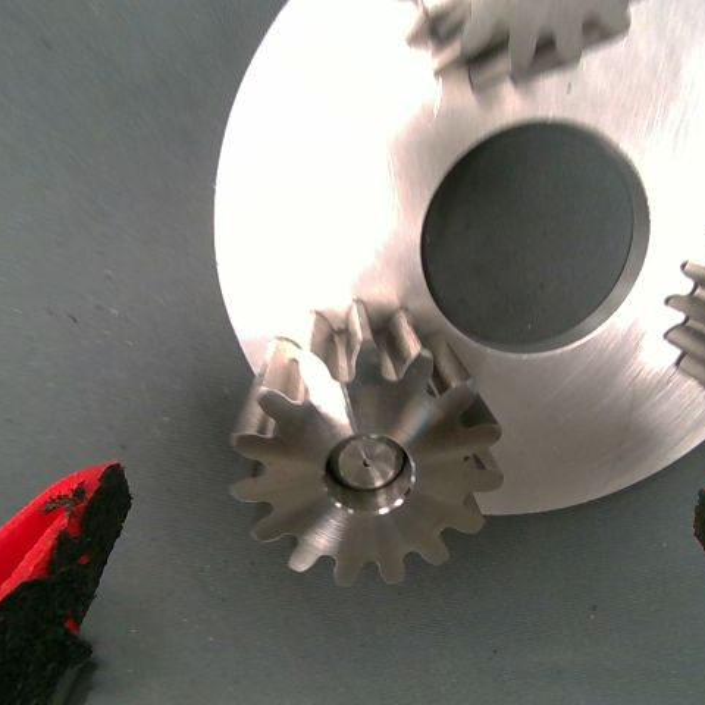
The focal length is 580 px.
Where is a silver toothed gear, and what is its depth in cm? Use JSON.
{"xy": [369, 429], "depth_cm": 9.9}
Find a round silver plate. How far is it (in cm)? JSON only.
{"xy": [342, 143], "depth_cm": 11.7}
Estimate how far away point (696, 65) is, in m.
0.12
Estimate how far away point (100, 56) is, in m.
0.12
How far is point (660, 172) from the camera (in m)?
0.12
